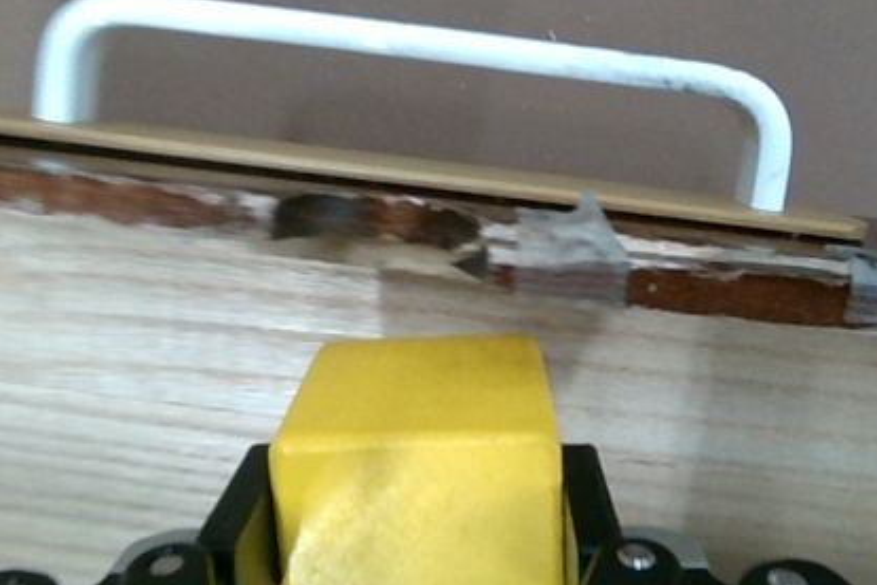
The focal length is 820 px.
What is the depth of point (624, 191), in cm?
18.3
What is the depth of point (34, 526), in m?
0.23
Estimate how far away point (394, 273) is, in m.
0.21
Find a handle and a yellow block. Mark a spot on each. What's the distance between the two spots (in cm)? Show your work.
Handle: pixel (408, 47), depth ≈ 17.4 cm
Yellow block: pixel (415, 488), depth ≈ 13.1 cm
Difference in the image plane ≈ 7.8 cm
Depth difference = 17.4 - 13.1 = 4.3 cm
Total distance = √(difference in the image plane² + depth difference²) = √(7.8² + 4.3²) = 8.9 cm
